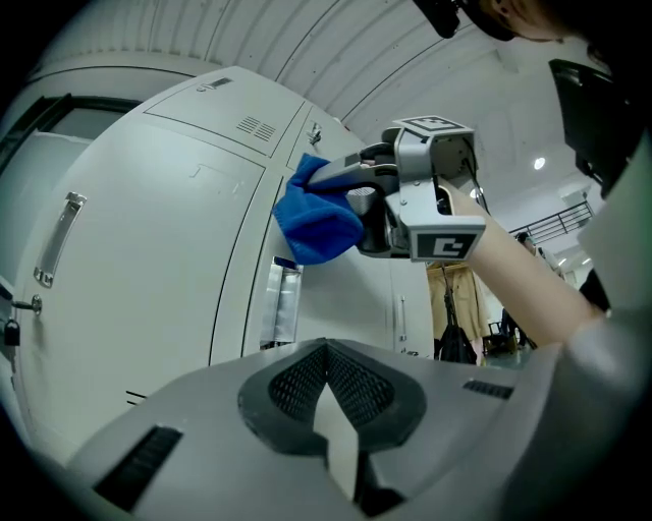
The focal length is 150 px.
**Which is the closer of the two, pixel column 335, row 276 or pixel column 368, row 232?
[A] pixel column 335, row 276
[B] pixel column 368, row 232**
B

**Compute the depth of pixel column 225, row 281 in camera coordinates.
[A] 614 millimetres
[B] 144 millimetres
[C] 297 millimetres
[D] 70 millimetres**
B

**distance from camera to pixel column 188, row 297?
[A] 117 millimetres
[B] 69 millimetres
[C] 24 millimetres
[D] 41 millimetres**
A

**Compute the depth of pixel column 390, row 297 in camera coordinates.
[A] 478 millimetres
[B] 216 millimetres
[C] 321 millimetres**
C

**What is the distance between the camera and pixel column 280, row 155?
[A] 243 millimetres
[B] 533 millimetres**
A

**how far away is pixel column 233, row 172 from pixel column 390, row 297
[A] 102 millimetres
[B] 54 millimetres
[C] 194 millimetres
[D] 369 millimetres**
D

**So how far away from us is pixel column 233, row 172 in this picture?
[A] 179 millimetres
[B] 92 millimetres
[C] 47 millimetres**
A

